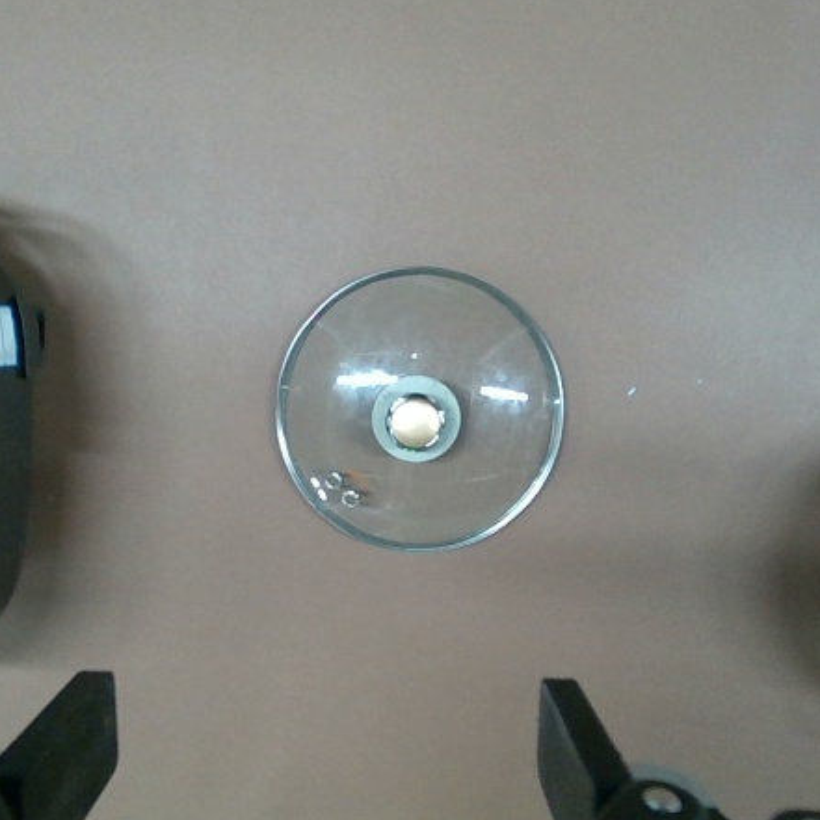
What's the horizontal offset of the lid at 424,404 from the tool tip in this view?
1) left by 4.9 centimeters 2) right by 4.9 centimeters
2) right by 4.9 centimeters
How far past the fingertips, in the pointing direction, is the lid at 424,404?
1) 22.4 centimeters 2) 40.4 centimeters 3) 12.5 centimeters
2) 40.4 centimeters
